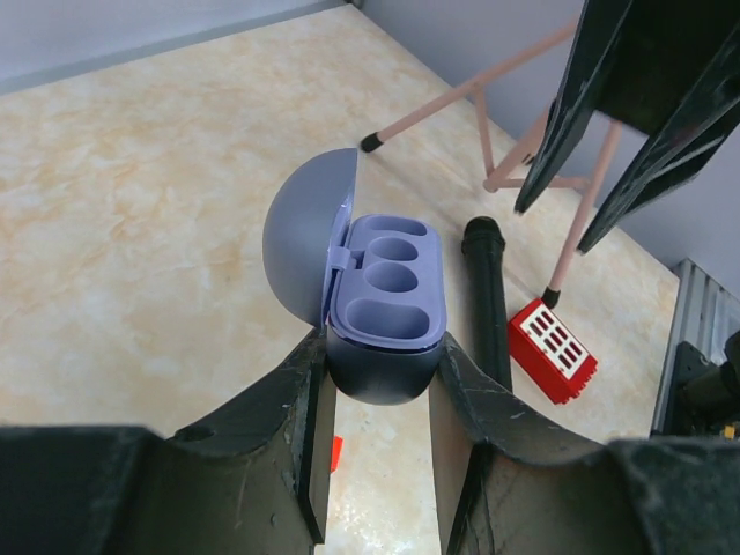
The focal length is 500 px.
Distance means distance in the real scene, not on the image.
- What's the straight distance from point (118, 286) over to point (734, 72)? Reply in plain English.
- My estimate is 40.9 centimetres.
- Along the viewing direction, how far away is point (734, 72)? Reply in plain English.
- Approximately 17.8 centimetres.
- What's the distance to point (118, 286) from the camera position? Reply in plain English.
- It's 40.0 centimetres away.
- Check whether point (72, 42) lies at a greater depth than point (468, 415).
- yes
- Which one's nearer, point (35, 375) or point (261, 167)? Reply in plain English.
- point (35, 375)
- What's the camera's distance to point (585, 331)? Reply in plain English.
- It's 61.2 centimetres away.
- How far would I have to move to get from point (261, 167) to point (72, 42) in a straight line? Reply in plain English.
- Somewhere around 22.9 centimetres.
